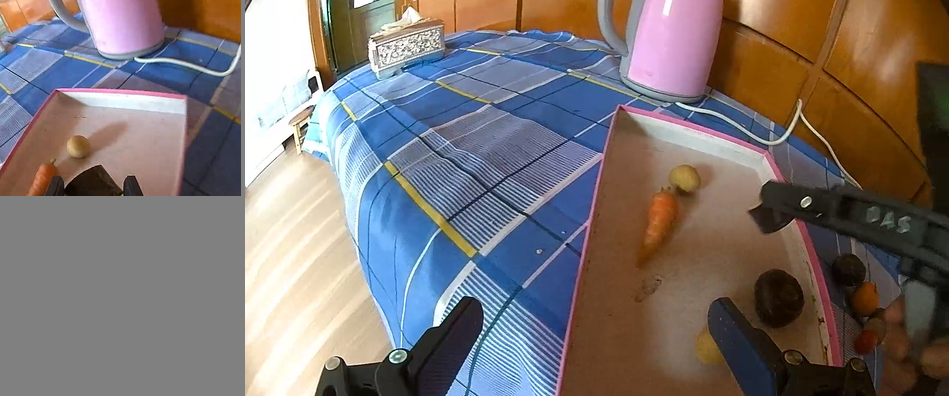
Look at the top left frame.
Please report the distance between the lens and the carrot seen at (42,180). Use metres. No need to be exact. approximately 0.18 m
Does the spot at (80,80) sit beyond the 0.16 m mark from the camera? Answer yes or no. yes
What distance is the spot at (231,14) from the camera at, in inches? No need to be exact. approximately 14 in
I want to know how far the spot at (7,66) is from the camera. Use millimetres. approximately 519 mm
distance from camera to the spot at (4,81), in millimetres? approximately 441 mm
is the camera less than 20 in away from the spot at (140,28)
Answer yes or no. yes
